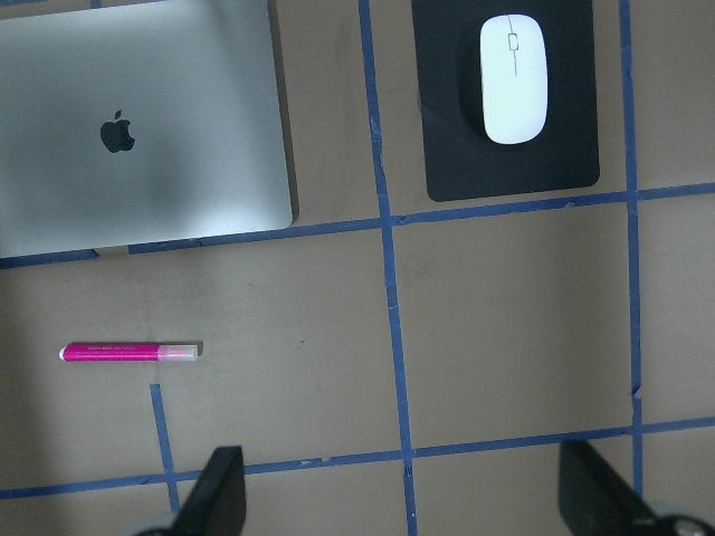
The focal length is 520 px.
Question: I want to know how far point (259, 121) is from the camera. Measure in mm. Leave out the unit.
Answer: 476

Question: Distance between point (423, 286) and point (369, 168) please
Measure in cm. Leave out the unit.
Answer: 12.7

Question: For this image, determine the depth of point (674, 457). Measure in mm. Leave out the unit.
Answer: 537

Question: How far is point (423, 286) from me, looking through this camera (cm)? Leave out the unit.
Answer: 50.8

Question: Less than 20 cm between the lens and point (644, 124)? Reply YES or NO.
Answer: NO

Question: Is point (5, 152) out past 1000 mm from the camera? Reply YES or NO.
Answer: NO

